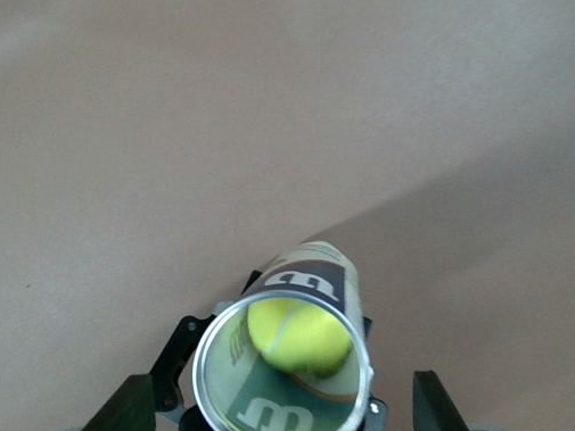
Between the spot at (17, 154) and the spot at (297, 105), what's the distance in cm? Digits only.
25.8
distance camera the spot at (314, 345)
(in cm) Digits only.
24.2
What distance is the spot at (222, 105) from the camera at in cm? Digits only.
38.8
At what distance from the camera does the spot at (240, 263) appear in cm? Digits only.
39.9
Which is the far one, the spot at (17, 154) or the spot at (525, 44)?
spot at (17, 154)
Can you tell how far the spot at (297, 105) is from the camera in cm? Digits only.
38.1
